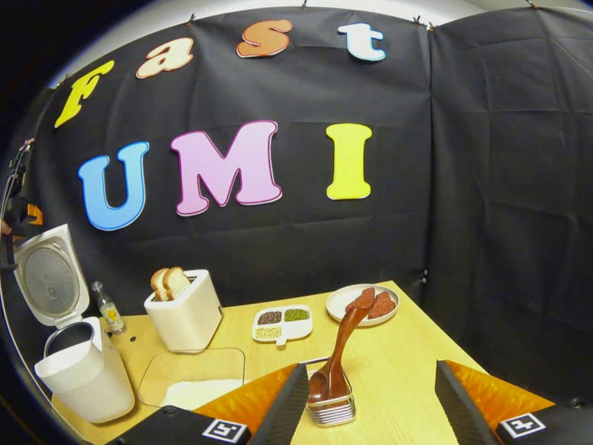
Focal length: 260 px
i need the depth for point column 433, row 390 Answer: 297 mm.
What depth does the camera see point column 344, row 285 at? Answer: 933 mm.
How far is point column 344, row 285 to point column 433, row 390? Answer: 638 mm.
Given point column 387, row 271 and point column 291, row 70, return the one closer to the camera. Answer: Point column 291, row 70.
